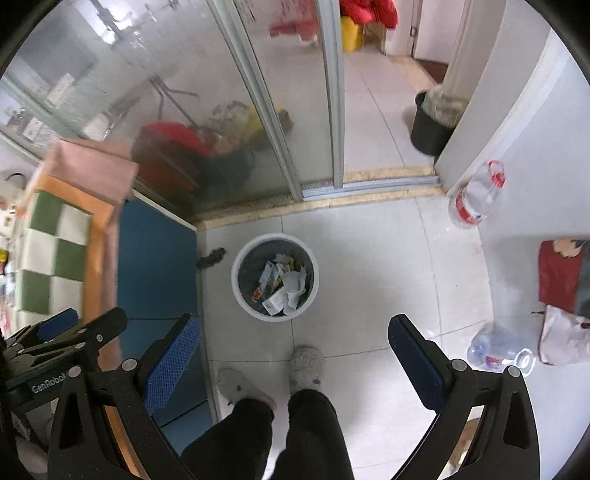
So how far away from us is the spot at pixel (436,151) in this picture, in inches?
33.2 in
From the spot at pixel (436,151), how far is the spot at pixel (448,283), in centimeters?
59.4 cm
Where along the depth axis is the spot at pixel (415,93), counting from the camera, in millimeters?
1006 mm
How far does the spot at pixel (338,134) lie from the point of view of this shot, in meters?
0.615 m
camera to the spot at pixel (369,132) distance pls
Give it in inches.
38.7 in
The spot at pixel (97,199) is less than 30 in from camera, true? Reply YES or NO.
YES
